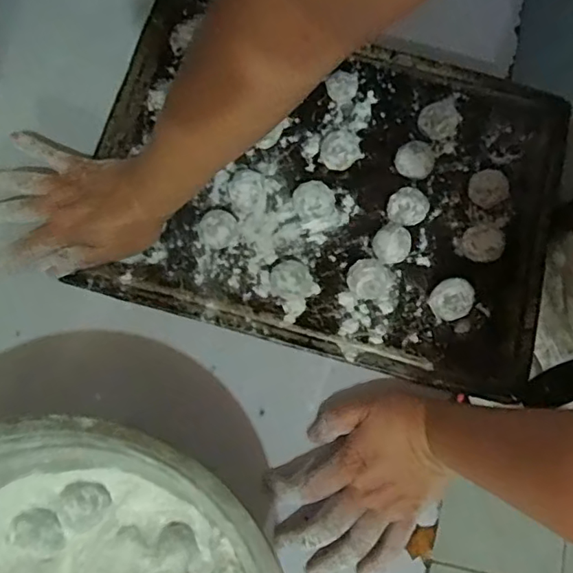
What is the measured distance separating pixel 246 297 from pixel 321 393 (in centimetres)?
11.2

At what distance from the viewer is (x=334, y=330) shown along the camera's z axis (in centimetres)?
51.2

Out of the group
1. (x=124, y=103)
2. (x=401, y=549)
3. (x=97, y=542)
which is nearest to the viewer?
(x=97, y=542)

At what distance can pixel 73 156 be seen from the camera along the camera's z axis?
503mm

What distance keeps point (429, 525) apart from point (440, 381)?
0.403 feet

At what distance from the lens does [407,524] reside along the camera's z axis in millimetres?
453

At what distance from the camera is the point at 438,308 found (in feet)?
1.663

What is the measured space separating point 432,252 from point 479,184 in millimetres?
78

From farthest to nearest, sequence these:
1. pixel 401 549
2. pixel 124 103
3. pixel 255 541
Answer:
pixel 124 103
pixel 401 549
pixel 255 541

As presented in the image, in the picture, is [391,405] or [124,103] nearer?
[391,405]

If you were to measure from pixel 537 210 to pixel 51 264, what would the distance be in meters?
0.460

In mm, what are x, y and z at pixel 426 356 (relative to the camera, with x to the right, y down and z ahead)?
(129, 65, 509)

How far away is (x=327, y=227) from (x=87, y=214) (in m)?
0.222

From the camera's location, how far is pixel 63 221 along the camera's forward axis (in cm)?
47.9

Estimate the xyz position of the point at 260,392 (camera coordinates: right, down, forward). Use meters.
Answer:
(-0.024, 0.096, 0.495)

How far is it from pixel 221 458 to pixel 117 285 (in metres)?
0.185

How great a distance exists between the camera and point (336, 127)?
56.9 centimetres

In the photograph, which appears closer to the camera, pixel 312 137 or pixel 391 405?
pixel 391 405

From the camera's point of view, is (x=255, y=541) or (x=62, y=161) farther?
(x=62, y=161)

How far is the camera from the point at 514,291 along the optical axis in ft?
1.741

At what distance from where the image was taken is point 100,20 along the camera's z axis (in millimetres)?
600

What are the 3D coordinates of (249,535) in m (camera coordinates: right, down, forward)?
(-0.023, 0.151, 0.332)

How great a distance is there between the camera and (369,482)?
45.4cm
